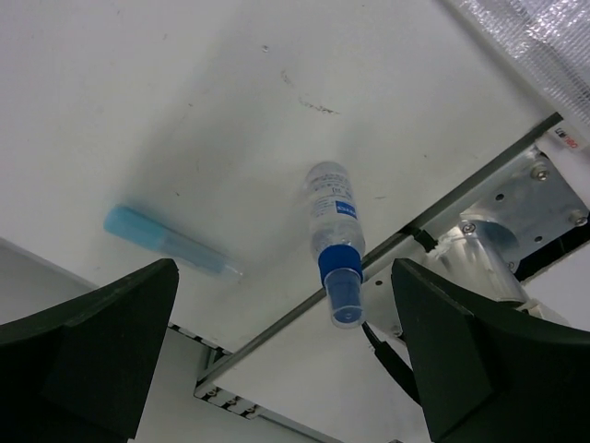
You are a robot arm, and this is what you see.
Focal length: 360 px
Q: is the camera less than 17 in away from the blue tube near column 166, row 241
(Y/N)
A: Y
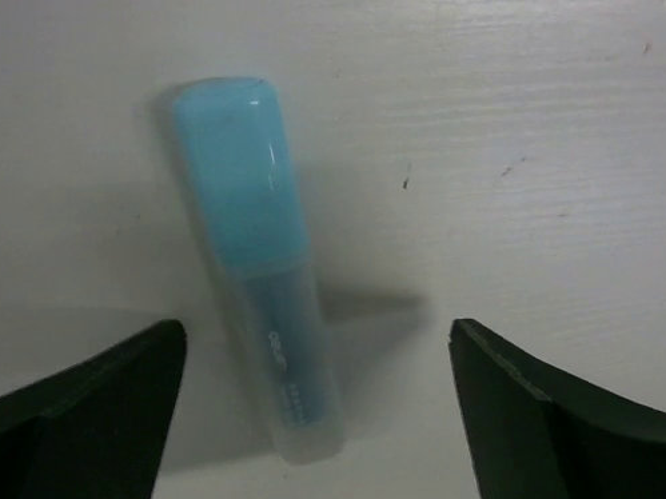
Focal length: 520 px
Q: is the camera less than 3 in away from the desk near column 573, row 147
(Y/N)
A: N
